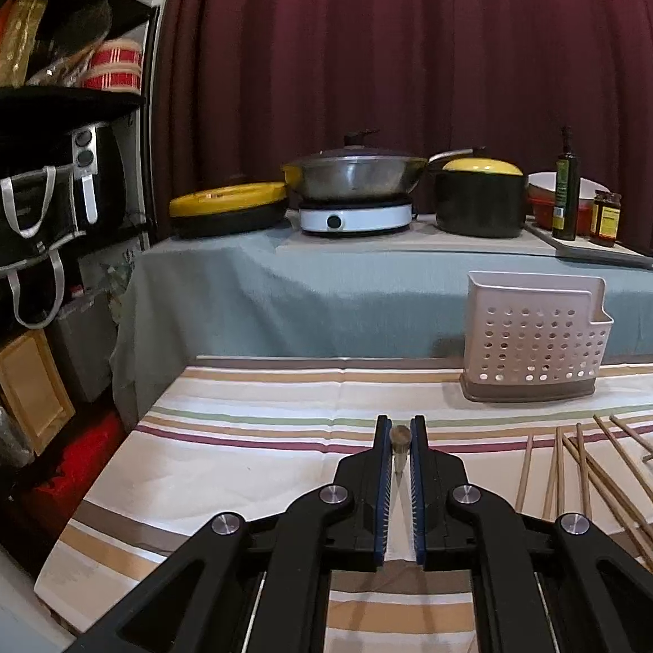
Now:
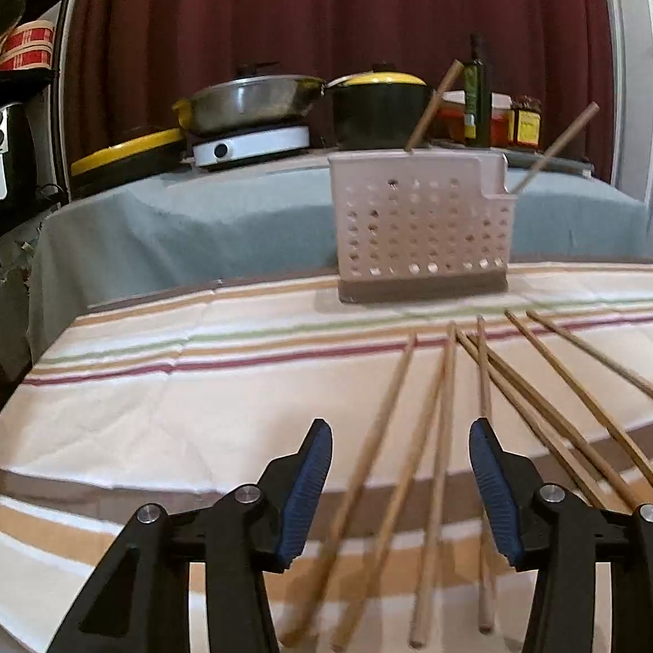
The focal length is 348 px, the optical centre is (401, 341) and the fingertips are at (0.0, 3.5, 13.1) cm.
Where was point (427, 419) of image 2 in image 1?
[547, 509]
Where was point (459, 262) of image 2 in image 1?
[563, 374]
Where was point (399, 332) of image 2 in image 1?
[519, 432]
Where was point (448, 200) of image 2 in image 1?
[564, 327]
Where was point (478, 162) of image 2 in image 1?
[589, 296]
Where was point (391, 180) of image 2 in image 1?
[524, 309]
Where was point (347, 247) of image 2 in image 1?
[480, 357]
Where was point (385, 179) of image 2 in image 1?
[519, 308]
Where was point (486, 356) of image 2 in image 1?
[585, 458]
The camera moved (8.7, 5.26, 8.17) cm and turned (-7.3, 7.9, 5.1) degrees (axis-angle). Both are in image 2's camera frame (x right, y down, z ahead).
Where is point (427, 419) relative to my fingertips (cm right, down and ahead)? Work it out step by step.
Same point in image 1: (547, 509)
Lens distortion: too large to triangulate
Depth ~ 21.8 cm
Right of the camera = (x - centre x) * depth / focal length = (427 - 401) * 21.8 / 348 = 1.6 cm
Down from the camera = (y - centre y) * depth / focal length = (419 - 341) * 21.8 / 348 = 4.9 cm
Offset = (right, down, depth) - fingertips = (1.6, 4.9, 21.8) - (0.0, 3.5, 13.1) = (1.6, 1.4, 8.7) cm
Is that point where the fingertips would close? no
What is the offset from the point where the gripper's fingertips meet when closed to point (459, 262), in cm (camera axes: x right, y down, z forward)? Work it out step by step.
Same point in image 1: (563, 374)
Lens distortion: too large to triangulate
Depth ~ 34.7 cm
Right of the camera ~ 5.9 cm
Down from the camera ~ -8.1 cm
Offset = (right, down, depth) - fingertips = (5.9, -8.1, 34.7) - (0.0, 3.5, 13.1) = (5.9, -11.6, 21.6) cm
Is that point where the fingertips would close? no
